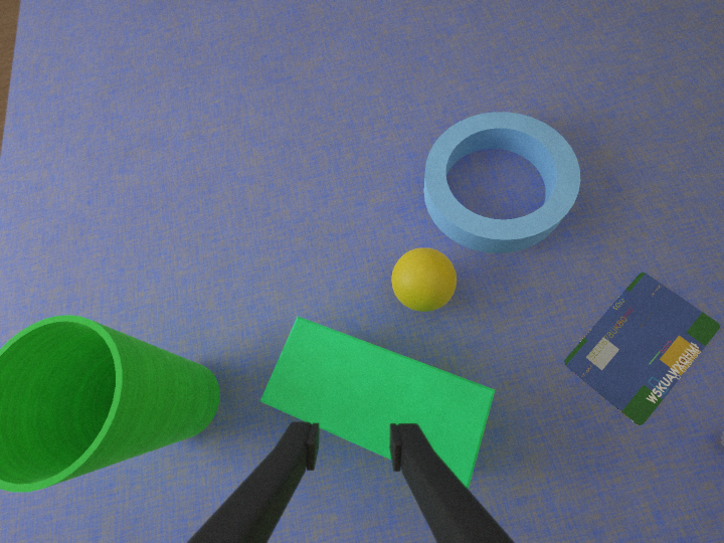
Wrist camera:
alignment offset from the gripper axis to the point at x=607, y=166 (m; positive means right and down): [+0.19, -0.14]
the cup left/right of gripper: left
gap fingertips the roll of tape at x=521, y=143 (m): 0.25
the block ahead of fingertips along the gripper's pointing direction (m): 0.06
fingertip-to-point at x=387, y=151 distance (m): 0.24
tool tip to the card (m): 0.21
